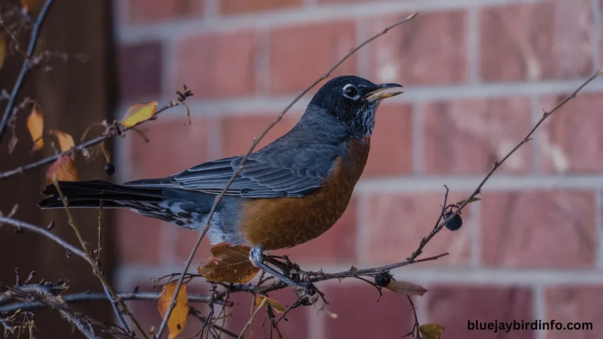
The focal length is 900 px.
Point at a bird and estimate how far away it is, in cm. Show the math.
Position in the image: (264, 180)
Edges: (38, 205), (400, 93)
Size in the image = √((400 - 38)² + (205 - 93)²) = 379 px
Physical size ≈ 25.8 cm
Distance from the camera = focal length · physical size / size in the image = 900 · 25.8 / 379 = 61.3 cm
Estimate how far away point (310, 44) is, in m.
0.818
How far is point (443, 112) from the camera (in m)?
0.774
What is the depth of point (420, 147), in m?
0.780
